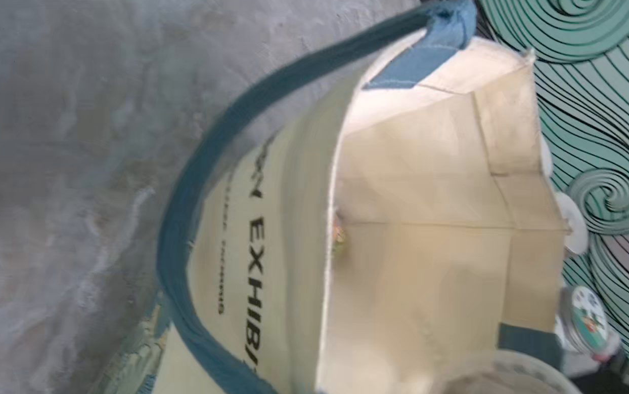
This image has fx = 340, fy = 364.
* **depth order point (446, 53) vs point (477, 200) - farther:** point (477, 200)
* **depth order point (153, 33) vs point (102, 93) - farther:** point (153, 33)
* **depth order point (583, 167) vs point (148, 43) - farther:** point (583, 167)
* **camera depth of point (611, 169) (centimeters):** 59.3
* **point (583, 167) → point (477, 200) length (centimeters):** 49.2
